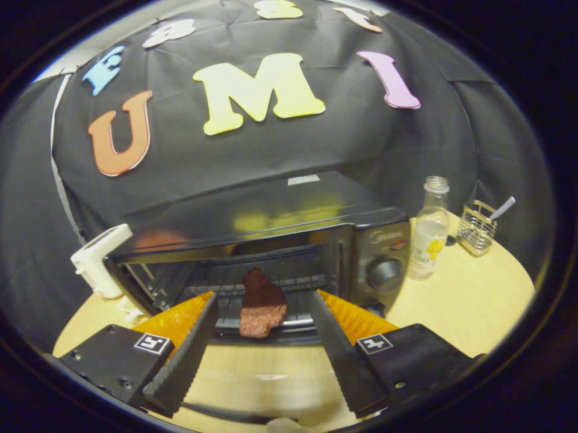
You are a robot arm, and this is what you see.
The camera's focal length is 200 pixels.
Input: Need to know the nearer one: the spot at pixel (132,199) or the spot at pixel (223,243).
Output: The spot at pixel (223,243)
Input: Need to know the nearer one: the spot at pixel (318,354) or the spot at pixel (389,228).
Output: The spot at pixel (389,228)
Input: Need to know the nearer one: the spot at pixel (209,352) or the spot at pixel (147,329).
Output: The spot at pixel (147,329)
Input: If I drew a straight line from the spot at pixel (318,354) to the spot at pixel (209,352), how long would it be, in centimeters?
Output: 16.7 cm
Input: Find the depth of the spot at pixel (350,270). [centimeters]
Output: 15.6 cm
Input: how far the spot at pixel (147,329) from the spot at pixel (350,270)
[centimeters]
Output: 15.9 cm
